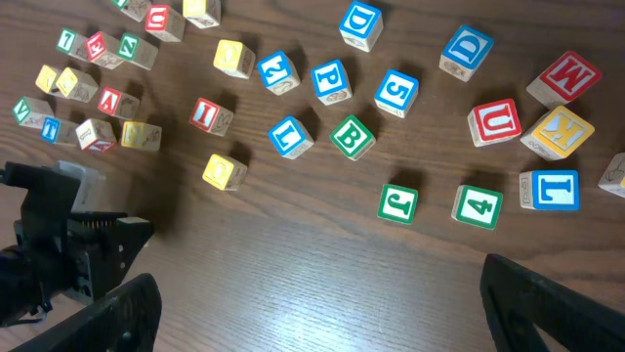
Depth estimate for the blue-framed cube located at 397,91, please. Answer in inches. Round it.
11 in.
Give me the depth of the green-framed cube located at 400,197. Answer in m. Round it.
0.27 m.
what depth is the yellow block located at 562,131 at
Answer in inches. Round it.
9 in.
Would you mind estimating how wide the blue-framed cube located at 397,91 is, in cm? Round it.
3 cm.
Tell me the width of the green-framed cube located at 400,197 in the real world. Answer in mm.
30 mm.
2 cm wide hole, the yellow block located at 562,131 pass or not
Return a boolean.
False
